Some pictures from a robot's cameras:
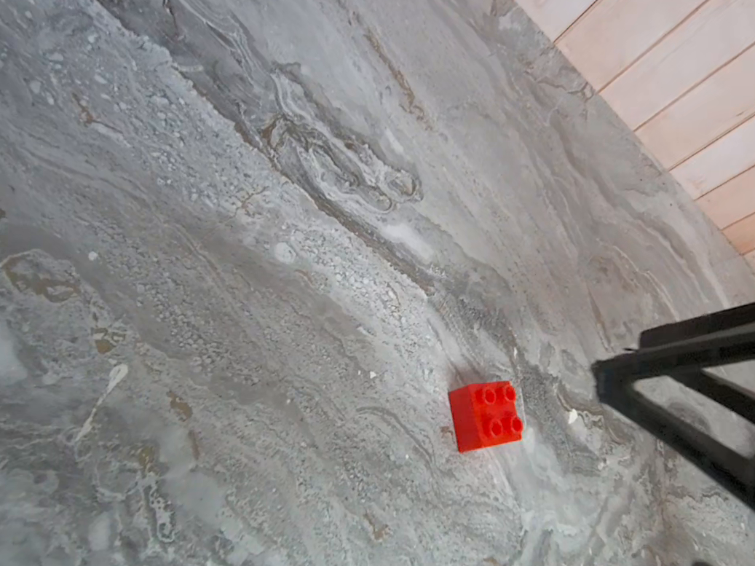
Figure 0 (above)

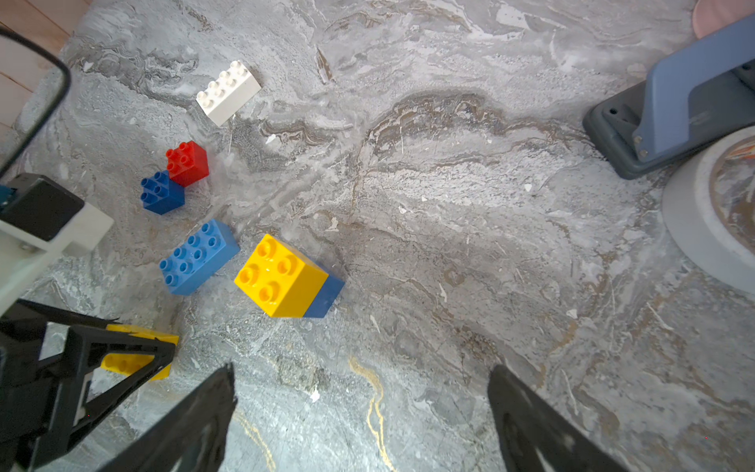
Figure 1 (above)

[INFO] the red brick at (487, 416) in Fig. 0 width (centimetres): 4
